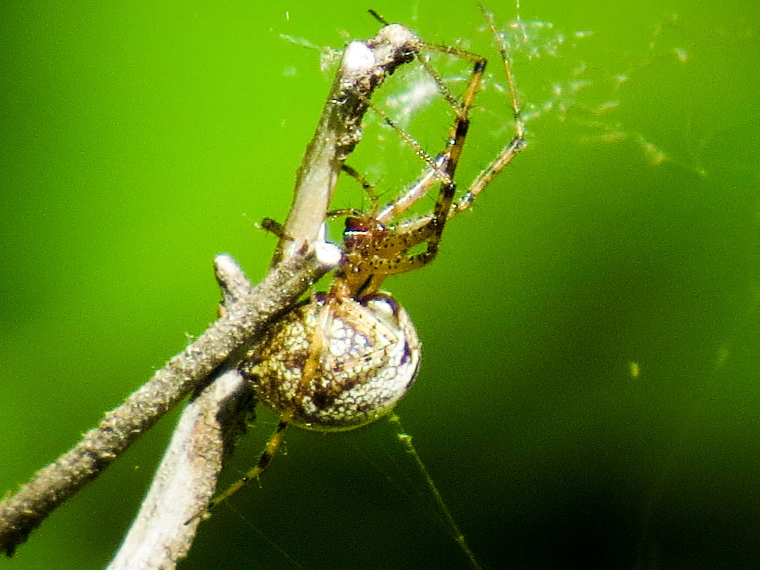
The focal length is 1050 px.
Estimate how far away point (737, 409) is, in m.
0.039
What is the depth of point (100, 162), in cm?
3.4
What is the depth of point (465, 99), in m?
0.029
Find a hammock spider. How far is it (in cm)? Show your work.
Pixel: (354, 314)
Edges: (213, 504), (502, 41)
Apparent size = sqrt((502 - 213)**2 + (504 - 41)**2) = 546 px
Physical size ~ 1.5 cm
Distance = focal length * physical size / apparent size = 1050 * 1.5 / 546 = 2.9 cm
